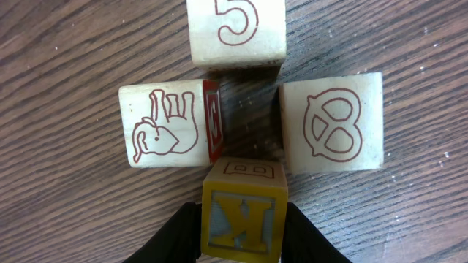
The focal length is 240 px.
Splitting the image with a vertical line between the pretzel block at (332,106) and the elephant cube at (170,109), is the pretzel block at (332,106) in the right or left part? right
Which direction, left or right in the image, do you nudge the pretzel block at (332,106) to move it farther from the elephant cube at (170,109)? right
